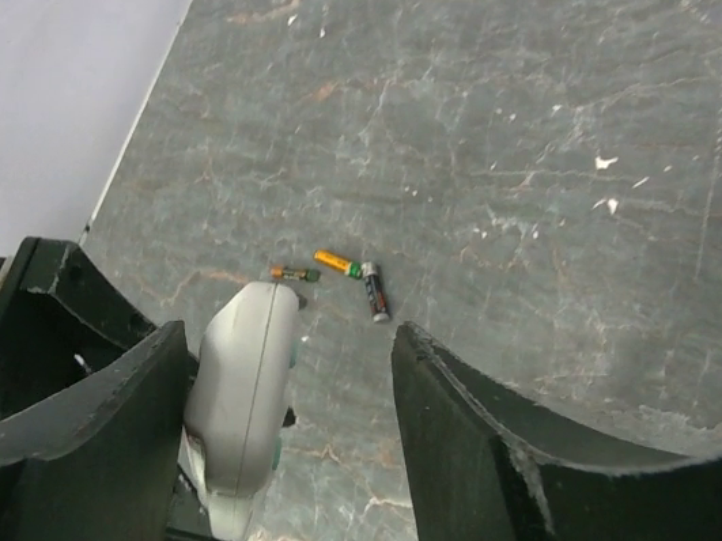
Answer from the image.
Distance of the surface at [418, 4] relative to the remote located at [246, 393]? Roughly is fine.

It's about 39 centimetres.

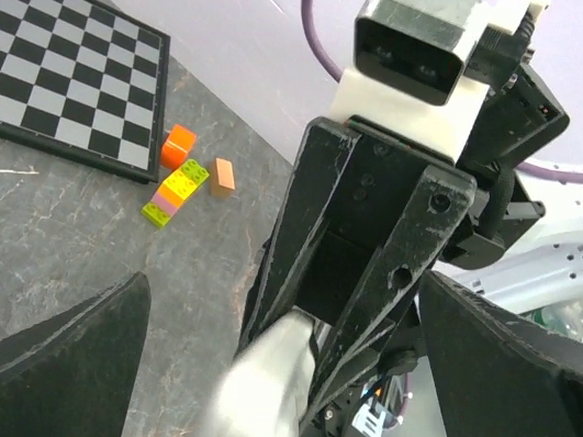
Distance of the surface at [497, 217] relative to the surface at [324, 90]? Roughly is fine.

It's about 50 centimetres.

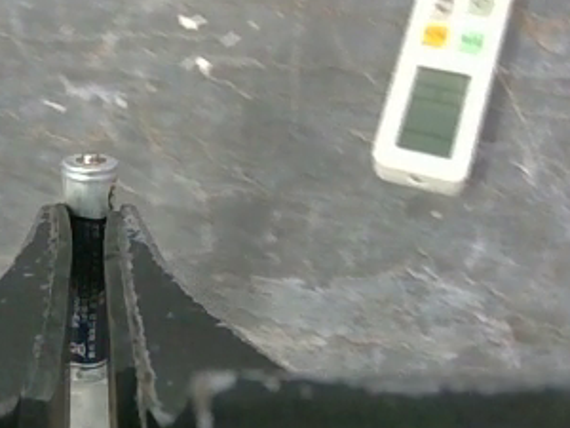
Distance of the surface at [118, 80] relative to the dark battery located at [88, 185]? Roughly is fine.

It's about 26 centimetres.

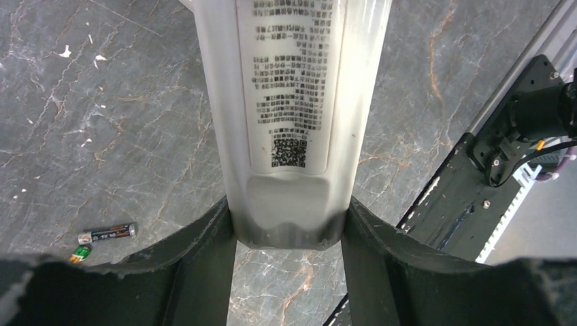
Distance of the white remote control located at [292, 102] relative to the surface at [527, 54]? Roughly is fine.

It's about 49 centimetres.

